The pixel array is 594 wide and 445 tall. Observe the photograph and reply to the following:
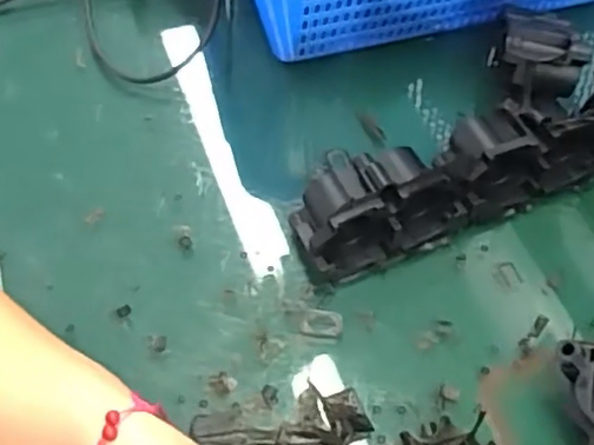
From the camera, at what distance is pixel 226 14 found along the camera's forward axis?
0.604m

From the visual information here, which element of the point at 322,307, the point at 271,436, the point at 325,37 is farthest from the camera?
the point at 325,37

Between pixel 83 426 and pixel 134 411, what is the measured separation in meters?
0.022

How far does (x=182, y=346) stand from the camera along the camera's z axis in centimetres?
42.6

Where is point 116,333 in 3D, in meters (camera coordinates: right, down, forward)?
(-0.107, 0.066, 0.430)

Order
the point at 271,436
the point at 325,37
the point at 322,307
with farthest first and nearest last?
the point at 325,37, the point at 322,307, the point at 271,436

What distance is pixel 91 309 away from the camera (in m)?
0.437

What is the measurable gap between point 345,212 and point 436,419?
124 mm

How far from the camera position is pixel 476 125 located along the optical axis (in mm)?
463

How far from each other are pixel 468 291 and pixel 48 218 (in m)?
0.272

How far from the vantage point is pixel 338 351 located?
426 millimetres

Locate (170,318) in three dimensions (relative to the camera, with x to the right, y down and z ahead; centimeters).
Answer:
(-7.6, 5.7, 43.6)

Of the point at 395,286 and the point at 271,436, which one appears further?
the point at 395,286

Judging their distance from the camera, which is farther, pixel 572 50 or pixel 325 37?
pixel 325 37

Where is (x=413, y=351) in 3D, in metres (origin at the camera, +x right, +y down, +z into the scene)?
(0.067, 0.075, 0.427)

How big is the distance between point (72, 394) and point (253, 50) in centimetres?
37.8

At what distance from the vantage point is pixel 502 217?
0.474 metres

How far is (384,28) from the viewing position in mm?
527

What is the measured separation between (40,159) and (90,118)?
4.7 cm

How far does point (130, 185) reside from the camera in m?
0.490

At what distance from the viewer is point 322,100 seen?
2.025 feet

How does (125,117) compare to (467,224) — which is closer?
(467,224)
